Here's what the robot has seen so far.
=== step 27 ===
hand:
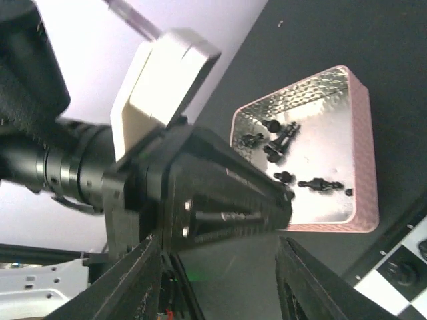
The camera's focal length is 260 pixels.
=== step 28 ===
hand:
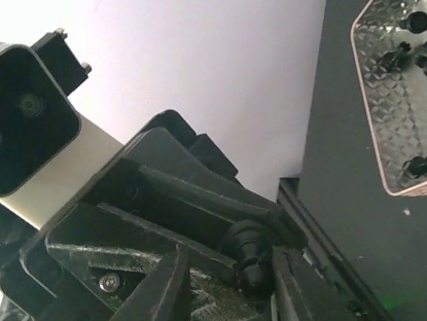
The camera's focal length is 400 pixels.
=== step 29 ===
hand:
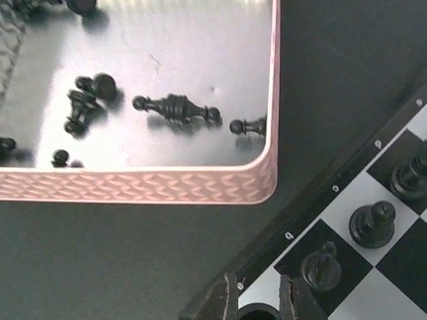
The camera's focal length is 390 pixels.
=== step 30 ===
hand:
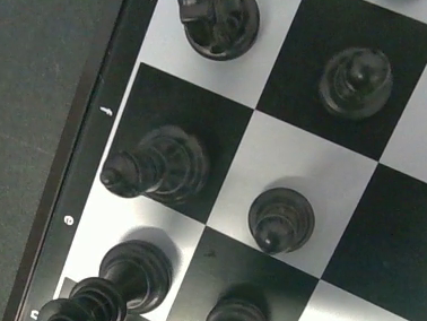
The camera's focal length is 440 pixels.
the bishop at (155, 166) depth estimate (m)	0.092
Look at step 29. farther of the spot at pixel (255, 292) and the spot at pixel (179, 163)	spot at pixel (179, 163)
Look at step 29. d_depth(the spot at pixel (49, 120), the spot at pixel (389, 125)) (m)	0.054
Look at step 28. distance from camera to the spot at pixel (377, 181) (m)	0.429
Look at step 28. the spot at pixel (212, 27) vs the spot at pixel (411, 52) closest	spot at pixel (411, 52)
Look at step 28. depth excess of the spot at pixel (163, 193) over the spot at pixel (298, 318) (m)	0.071
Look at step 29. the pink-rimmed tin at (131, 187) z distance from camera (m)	0.187
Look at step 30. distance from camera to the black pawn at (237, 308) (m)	0.108
